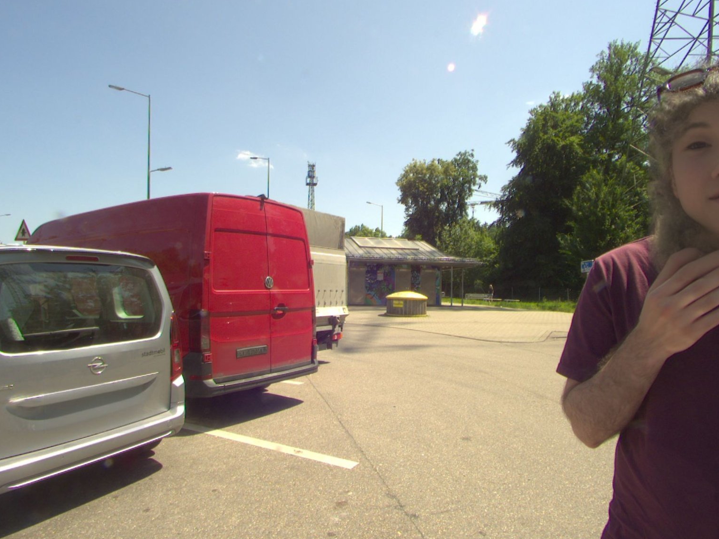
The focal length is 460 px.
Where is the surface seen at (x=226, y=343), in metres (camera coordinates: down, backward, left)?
(0.77, -4.97, 1.45)

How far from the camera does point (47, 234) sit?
7131 mm

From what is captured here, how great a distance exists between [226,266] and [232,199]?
737 millimetres

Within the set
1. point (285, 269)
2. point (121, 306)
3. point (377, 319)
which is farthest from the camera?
point (377, 319)

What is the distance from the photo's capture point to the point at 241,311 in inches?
202

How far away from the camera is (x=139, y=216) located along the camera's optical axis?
18.5 ft

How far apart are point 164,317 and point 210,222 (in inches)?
55.9

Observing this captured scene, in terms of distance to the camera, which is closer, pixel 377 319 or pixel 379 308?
pixel 377 319

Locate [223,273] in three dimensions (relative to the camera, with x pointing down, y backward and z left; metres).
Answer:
(0.04, -4.99, 1.48)

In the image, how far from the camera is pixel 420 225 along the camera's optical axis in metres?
65.6

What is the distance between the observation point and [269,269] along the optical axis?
5.52 m

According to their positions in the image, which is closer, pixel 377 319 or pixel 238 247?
pixel 238 247

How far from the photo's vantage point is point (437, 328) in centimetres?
1693

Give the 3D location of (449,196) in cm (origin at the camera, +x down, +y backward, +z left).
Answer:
(-960, -6388, -1230)

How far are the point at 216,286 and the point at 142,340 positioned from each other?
1.42 metres

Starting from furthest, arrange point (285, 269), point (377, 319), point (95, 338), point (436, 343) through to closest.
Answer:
point (377, 319) > point (436, 343) > point (285, 269) > point (95, 338)

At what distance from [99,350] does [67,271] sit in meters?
0.58

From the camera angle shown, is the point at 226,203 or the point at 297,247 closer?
the point at 226,203

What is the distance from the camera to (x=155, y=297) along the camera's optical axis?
3807 mm

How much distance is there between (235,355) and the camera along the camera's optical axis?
4.97m

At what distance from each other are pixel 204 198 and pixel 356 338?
9282 millimetres

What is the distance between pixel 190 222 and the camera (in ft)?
16.5

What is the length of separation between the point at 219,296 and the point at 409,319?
50.6 feet
